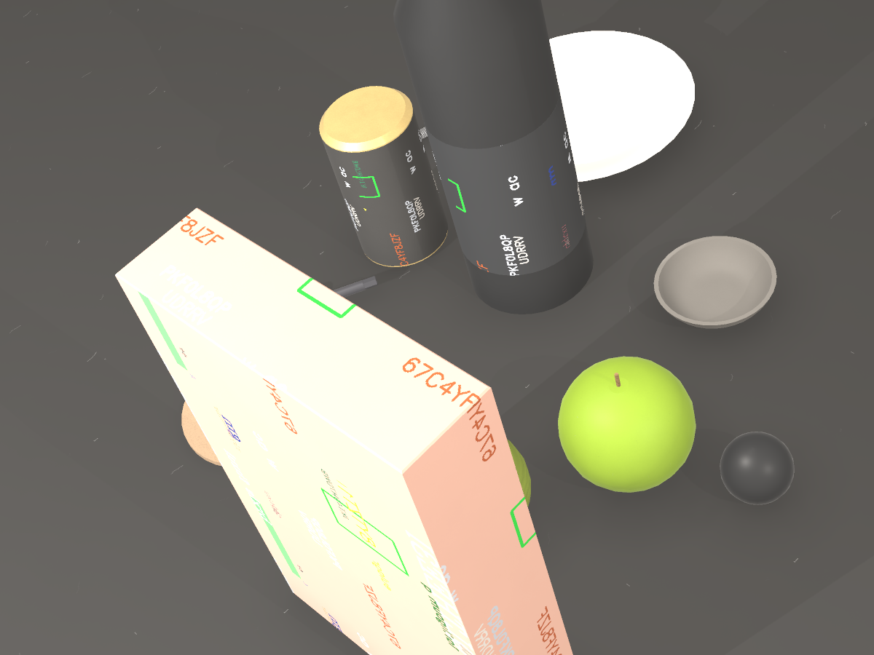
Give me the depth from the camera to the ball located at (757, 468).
835 mm

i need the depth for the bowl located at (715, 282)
981 mm

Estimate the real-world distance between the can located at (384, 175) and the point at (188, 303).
353 mm

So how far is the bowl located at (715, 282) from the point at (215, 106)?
482 mm

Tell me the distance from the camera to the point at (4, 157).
1256 mm

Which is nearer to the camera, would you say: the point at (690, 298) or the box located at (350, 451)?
the box located at (350, 451)

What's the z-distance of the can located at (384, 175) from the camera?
990 mm

